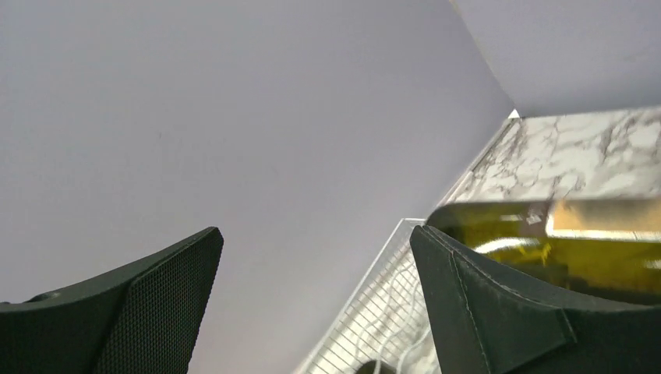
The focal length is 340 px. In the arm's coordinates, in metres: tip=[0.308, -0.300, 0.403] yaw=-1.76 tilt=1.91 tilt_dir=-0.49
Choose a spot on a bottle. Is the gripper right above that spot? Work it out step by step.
Bottle: pixel (584, 243)
Going straight down, the gripper lands: below the picture
Offset right in the picture ≈ 0.098 m
Offset up in the picture ≈ 0.028 m
Picture right, in the arm's axes = (cos(yaw), sin(yaw)) = (cos(-1.76), sin(-1.76)) = (-0.188, -0.982)
Picture up, in the arm's axes = (-sin(yaw), cos(yaw)) = (0.982, -0.188)
Move = offset right × picture right + offset up × picture up = 0.098 × (-0.188, -0.982) + 0.028 × (0.982, -0.188) = (0.009, -0.102) m
New position = tip + move = (0.308, -0.300) + (0.009, -0.102) = (0.317, -0.402) m
Distance to move = √(0.009² + (-0.102)²) = 0.102 m
Lined up (within 0.02 m)? 0.102 ≥ 0.02, so no
